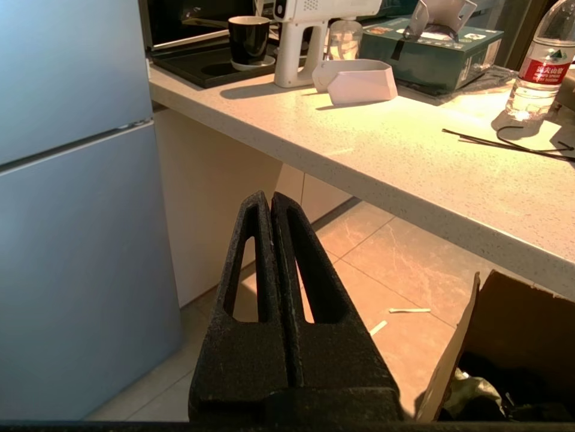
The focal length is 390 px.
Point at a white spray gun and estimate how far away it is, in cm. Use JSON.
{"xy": [297, 20], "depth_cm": 73.1}
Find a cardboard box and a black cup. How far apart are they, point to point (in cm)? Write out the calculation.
Cardboard box: at (436, 62), depth ≈ 74.1 cm
Black cup: at (250, 27), depth ≈ 82.6 cm
Difference in the image plane ≈ 36.9 cm
Depth difference = 82.6 - 74.1 = 8.5 cm
Total distance = √(difference in the image plane² + depth difference²) = √(36.9² + 8.5²) = 37.9 cm
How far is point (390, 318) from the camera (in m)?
1.381
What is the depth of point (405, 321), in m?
1.371
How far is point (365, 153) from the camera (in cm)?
58.0
